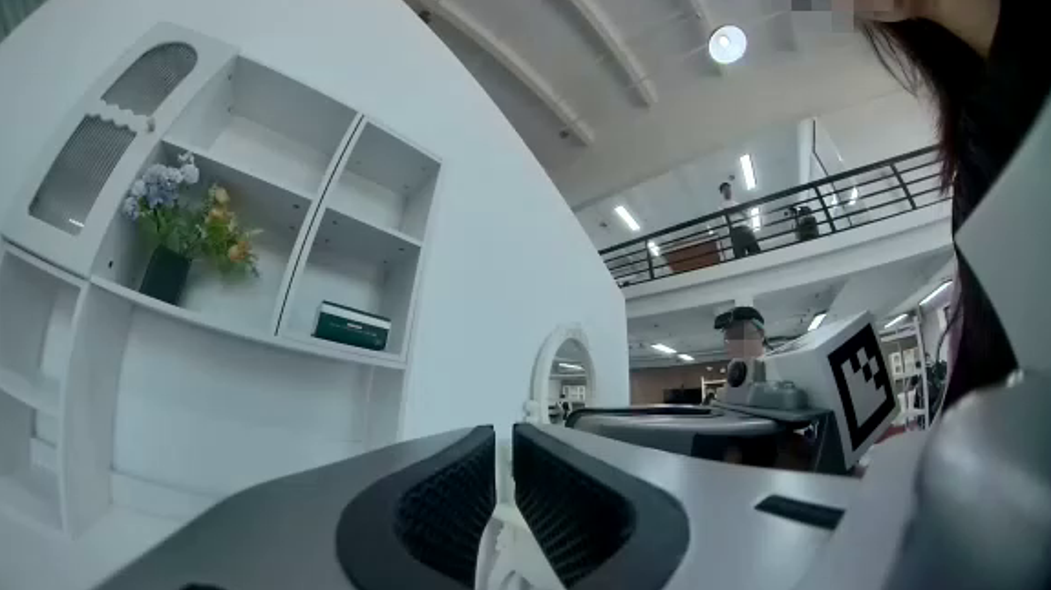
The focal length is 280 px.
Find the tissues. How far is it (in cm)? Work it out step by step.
Location: (351, 326)
Edge pixels: (316, 318), (388, 335)
Span in pixels = sqrt((388 - 316)^2 + (335 - 318)^2) = 74 px
Physical span: about 15.9 cm
Depth = focal length * physical span / span in pixels = 280 * 15.9 / 74 = 60.2 cm
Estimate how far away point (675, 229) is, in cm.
415.0
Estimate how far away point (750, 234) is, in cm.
328.6
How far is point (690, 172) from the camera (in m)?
4.289
